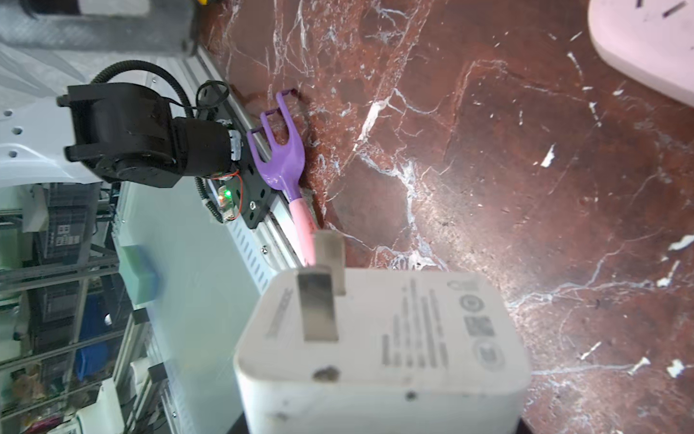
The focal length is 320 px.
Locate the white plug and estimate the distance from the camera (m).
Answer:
(383, 367), 0.058 m

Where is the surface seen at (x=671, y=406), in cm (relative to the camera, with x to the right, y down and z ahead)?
(16.6, 9.1, 15.4)

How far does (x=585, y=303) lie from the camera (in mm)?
177

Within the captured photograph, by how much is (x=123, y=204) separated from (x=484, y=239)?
0.815 m

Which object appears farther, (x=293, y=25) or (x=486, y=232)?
(x=293, y=25)

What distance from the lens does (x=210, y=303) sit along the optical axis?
509mm

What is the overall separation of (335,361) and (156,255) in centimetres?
69.9

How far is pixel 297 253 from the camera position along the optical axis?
0.362m

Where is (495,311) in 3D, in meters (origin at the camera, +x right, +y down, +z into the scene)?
(0.032, 0.019, 0.067)

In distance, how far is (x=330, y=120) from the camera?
1.016ft

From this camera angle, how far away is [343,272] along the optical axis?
73 millimetres

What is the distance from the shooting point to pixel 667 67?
0.411ft

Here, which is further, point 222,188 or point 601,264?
point 222,188

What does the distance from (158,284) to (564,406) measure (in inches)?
26.86

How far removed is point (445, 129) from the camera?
22.8 centimetres

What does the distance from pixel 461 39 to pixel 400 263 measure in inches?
6.38

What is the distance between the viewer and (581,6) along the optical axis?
16.7 centimetres

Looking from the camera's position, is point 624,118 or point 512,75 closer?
point 624,118
